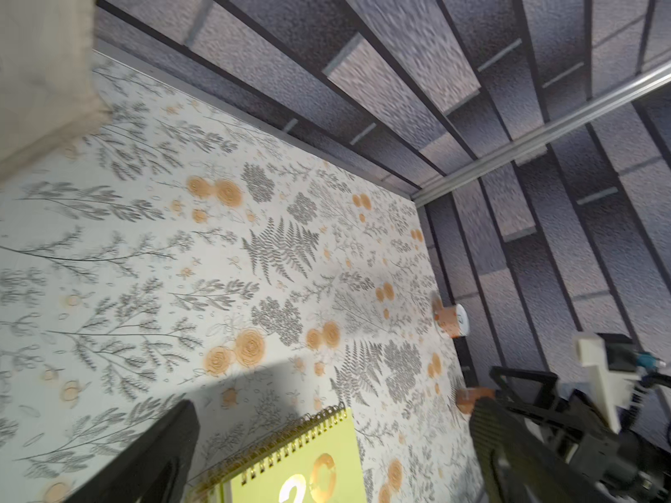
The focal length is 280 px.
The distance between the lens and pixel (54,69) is 225 millimetres.
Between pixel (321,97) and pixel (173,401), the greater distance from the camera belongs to pixel (321,97).
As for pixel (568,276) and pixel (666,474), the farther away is pixel (568,276).
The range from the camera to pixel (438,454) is 572 millimetres.
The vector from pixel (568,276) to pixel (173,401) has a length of 848 millimetres.
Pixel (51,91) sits 236 millimetres from the camera.
